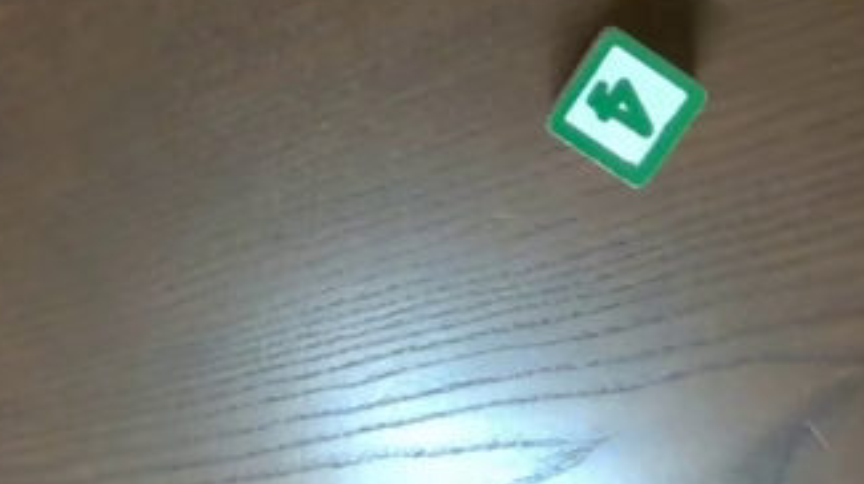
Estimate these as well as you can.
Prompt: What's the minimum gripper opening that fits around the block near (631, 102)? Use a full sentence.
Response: To fit around the block near (631, 102), the fingers should spread 30 mm.

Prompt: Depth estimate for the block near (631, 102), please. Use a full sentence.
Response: From the look of it, the block near (631, 102) is 212 mm from the camera.

